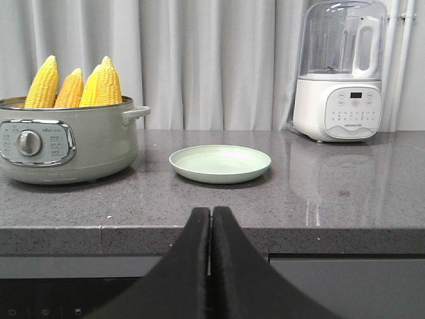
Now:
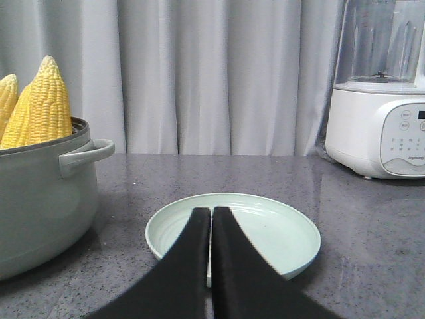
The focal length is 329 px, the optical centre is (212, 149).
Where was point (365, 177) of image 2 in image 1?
[318, 141]
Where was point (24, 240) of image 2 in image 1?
[106, 156]
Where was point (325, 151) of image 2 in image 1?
[293, 126]
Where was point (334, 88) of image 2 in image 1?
[298, 79]
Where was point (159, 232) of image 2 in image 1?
[177, 162]
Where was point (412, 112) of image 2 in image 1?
[345, 93]
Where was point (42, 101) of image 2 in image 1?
[105, 83]
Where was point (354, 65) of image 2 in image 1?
[311, 61]
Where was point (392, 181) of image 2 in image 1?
[336, 143]
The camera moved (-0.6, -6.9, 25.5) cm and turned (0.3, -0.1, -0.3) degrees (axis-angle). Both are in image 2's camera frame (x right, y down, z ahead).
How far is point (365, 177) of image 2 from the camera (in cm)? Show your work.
Match in image 1: (318, 141)
Lens distortion: small
Corrected for the turn = (318, 141) rotated by (-0.3, 0.1, 0.3) degrees = (319, 143)
Disparity in x = 319 - 365 = -46 px
Pixels from centre = 319 - 212 = 107 px
Depth = (focal length × move right - pixels from centre × move ahead) / disparity = (329 × (-0.6) - 107 × 25.5) / (-46) = (-197.4 - 2728.5) / (-46) = -2925.9 / (-46) = 63.6 cm
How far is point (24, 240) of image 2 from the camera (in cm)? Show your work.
Match in image 1: (106, 156)
Lens distortion: small
Corrected for the turn = (106, 156) rotated by (-0.3, 0.1, 0.3) degrees = (107, 157)
Disparity in x = 107 - 24 = 83 px
Pixels from centre = 107 - 212 = -105 px
Depth = (focal length × move right - pixels from centre × move ahead) / disparity = (329 × (-0.6) - (-105) × 25.5) / 83 = (-197.4 - (-2677.5)) / 83 = 2480.1 / 83 = 29.9 cm
